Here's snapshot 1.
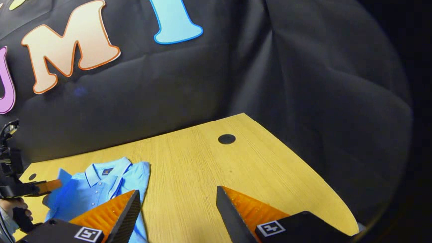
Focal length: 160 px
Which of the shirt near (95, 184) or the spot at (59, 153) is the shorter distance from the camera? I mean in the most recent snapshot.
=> the shirt near (95, 184)
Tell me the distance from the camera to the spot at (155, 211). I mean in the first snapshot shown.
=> 27.2 cm
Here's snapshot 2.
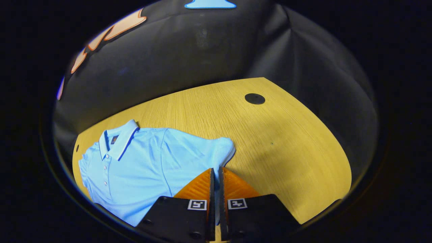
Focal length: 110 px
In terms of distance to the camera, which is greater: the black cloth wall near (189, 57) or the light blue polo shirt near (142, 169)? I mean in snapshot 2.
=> the black cloth wall
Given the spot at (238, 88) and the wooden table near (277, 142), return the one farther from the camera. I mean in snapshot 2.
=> the spot at (238, 88)
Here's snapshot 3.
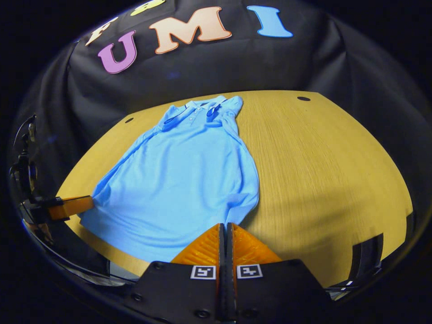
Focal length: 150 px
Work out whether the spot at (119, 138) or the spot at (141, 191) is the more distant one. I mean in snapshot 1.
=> the spot at (119, 138)
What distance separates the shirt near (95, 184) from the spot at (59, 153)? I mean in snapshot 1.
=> 31.9 cm
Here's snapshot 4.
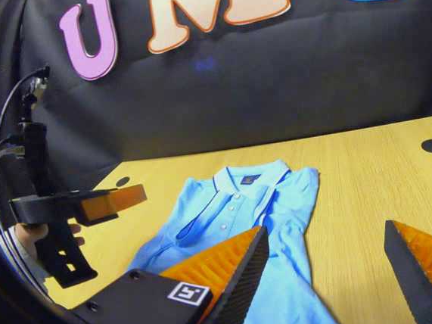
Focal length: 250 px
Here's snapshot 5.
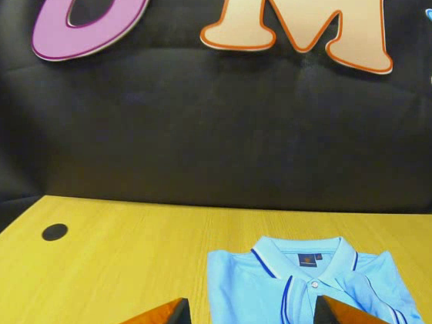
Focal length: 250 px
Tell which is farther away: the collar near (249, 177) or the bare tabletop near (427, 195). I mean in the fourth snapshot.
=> the collar
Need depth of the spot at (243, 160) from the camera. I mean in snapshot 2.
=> 15.2 cm
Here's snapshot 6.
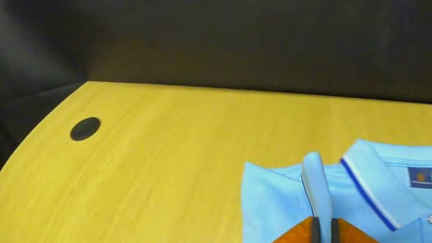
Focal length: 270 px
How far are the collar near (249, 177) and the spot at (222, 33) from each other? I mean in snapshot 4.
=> 36.1 cm
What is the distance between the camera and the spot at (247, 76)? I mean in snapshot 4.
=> 51.2 cm
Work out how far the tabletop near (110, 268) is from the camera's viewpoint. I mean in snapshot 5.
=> 28.0 cm
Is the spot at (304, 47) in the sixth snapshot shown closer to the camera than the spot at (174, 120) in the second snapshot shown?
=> no
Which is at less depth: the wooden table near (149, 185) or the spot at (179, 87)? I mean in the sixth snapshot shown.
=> the wooden table near (149, 185)
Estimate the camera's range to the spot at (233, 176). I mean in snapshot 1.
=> 36.4 cm
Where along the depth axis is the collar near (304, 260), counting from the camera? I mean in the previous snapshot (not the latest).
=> 29.4 cm
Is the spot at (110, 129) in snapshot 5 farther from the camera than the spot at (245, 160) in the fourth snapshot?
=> no
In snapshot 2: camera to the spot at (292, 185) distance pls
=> 11.0 cm
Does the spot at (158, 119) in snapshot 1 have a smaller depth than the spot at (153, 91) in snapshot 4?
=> yes
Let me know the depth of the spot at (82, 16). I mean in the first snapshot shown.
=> 26.3 cm
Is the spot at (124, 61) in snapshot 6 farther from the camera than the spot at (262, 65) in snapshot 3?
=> no
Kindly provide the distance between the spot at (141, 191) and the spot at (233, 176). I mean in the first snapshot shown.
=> 22.5 cm
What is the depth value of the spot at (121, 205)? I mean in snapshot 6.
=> 23.4 cm
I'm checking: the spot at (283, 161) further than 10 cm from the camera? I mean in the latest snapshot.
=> yes
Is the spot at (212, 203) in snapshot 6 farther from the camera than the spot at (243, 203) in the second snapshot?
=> yes
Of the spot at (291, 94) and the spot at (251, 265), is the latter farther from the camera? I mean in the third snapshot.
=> no
